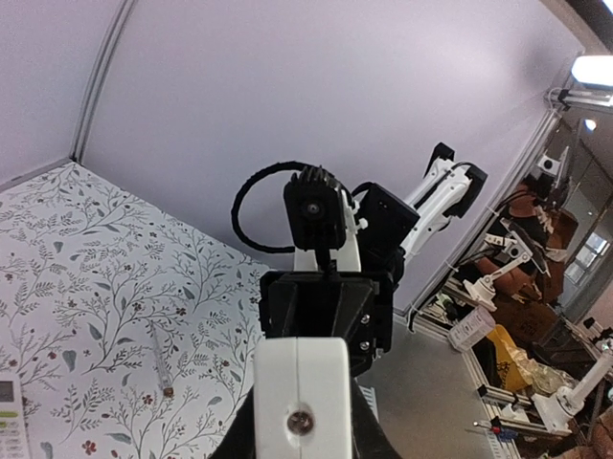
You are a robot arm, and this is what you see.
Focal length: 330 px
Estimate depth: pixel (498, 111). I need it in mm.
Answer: Roughly 649 millimeters from the viewpoint.
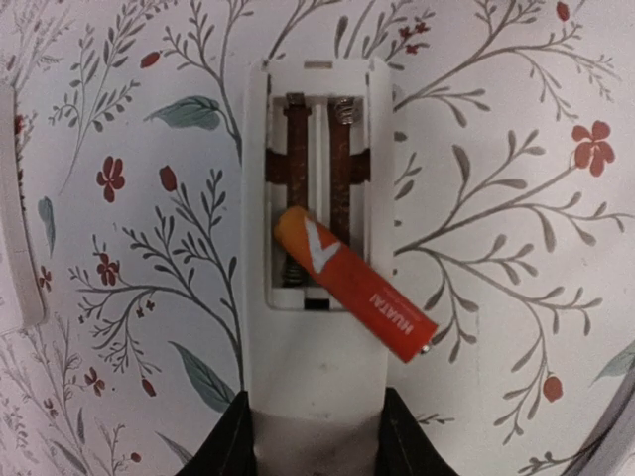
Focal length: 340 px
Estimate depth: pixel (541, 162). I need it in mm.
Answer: Roughly 82 millimeters from the viewpoint.
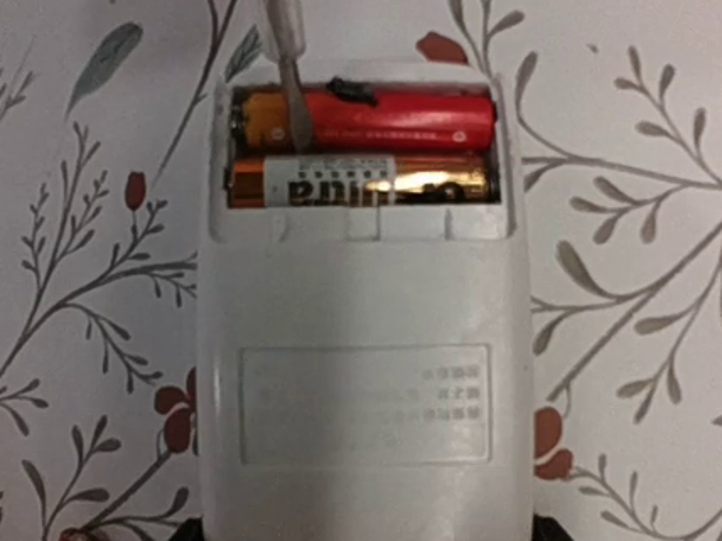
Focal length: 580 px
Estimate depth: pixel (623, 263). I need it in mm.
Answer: Roughly 100 millimeters from the viewpoint.
